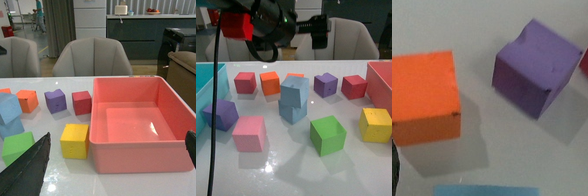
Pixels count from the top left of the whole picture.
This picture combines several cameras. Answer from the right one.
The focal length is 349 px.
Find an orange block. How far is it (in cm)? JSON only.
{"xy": [422, 98], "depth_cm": 27.9}
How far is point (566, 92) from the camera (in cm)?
36.9
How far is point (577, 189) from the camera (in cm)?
31.7
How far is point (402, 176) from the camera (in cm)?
30.6
